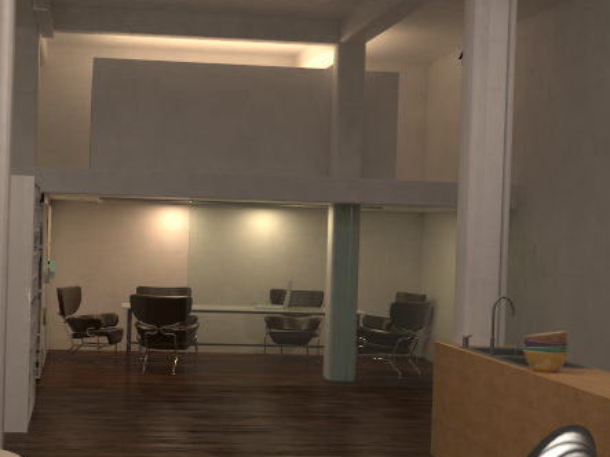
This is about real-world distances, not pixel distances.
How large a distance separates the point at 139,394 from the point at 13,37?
6265 millimetres

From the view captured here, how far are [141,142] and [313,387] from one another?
175 inches

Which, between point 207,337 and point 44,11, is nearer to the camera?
point 44,11

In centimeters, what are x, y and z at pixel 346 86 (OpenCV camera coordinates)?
(60, -210, 1810)

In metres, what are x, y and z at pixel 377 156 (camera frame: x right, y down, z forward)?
(1.11, -1.10, 18.76)

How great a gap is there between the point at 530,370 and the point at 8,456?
4.10 meters

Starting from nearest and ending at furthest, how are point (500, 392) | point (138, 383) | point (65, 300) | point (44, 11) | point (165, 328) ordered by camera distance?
point (500, 392) → point (44, 11) → point (138, 383) → point (165, 328) → point (65, 300)

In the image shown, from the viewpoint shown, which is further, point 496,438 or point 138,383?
point 138,383

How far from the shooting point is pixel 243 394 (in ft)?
53.6

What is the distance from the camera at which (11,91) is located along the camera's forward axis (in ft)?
36.4

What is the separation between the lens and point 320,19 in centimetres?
1802

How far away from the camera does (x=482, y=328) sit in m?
11.8

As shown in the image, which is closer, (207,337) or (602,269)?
(602,269)

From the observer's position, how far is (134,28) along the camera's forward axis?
57.5ft

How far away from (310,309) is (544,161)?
384 cm

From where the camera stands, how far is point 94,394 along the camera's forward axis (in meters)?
15.8

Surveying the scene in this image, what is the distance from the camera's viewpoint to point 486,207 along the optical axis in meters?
11.8

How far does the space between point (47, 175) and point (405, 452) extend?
6.72 m

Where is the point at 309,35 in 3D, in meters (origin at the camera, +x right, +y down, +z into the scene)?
(0.05, -2.83, 18.00)

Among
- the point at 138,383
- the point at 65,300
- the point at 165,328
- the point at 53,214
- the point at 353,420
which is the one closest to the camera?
the point at 353,420

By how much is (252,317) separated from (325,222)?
1.72 metres

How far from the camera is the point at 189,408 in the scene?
1489 cm

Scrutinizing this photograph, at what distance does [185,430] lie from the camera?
13246 millimetres
